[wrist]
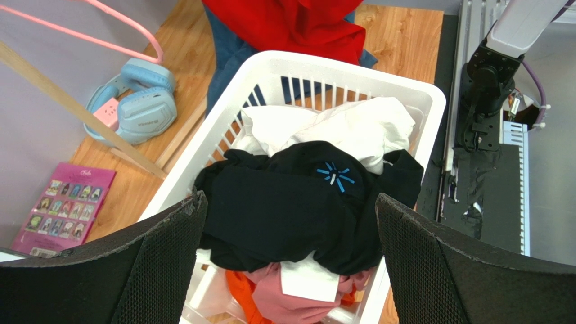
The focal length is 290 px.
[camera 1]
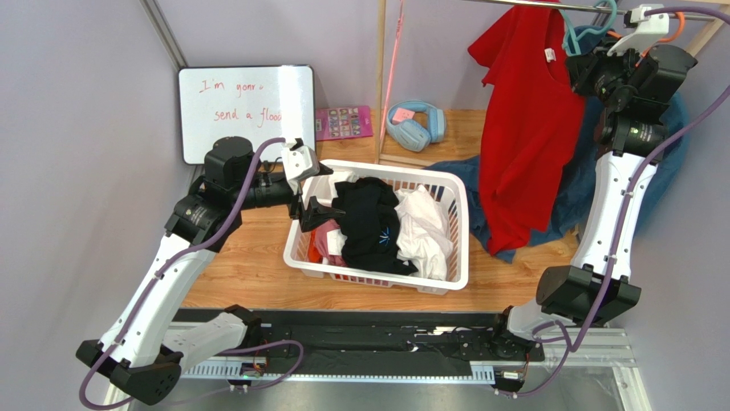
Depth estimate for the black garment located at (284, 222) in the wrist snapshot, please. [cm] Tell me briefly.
Its depth is about 33.5 cm.
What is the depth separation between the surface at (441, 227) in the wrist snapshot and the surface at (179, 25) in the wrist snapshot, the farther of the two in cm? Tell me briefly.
Close to 67.7 cm.
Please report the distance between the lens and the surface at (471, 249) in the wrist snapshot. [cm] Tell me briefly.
The surface at (471, 249) in the wrist snapshot sits about 8.0 cm away.
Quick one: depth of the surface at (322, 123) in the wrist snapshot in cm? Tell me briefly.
It's about 40.0 cm away.
